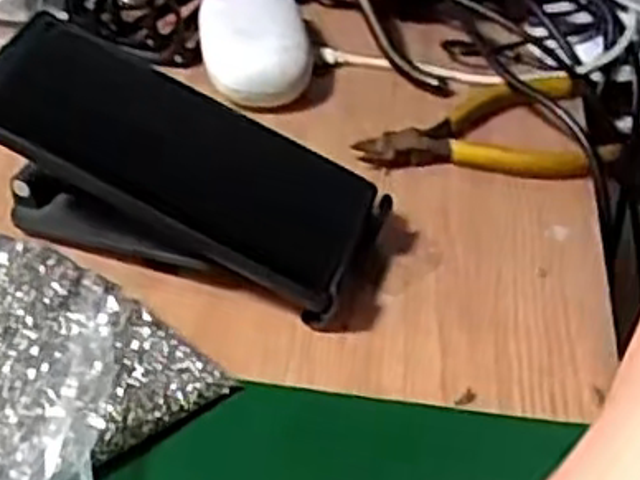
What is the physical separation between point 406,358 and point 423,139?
0.137m

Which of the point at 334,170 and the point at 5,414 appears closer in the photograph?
the point at 5,414

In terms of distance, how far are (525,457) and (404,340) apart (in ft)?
0.222

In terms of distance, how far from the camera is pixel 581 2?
576 mm

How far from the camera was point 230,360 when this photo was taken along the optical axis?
15.13 inches

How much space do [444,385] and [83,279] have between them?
14.1 cm

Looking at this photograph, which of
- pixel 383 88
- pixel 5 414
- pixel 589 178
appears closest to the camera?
pixel 5 414

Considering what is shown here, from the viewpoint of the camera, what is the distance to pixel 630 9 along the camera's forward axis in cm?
58.0

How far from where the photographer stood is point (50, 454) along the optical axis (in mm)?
324

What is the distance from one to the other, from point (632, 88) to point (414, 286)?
210 mm

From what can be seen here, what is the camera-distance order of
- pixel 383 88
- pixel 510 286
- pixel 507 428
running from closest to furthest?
1. pixel 507 428
2. pixel 510 286
3. pixel 383 88

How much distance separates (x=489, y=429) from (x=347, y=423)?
0.164 feet

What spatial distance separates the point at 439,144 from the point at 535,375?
5.54 inches

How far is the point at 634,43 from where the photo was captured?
0.552 metres

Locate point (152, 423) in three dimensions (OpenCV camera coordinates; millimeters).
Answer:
(-58, 64, 346)

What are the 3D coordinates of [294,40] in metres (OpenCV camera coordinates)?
(-0.014, -0.101, 0.520)

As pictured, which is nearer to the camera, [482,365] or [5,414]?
[5,414]

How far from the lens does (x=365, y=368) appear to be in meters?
0.384

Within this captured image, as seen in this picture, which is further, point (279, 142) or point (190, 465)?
point (279, 142)

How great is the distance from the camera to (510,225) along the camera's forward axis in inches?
18.15

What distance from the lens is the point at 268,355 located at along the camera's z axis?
0.390 meters

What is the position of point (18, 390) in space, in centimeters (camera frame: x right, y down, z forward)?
(-10.2, 5.1, 33.3)

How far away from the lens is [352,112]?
1.700ft
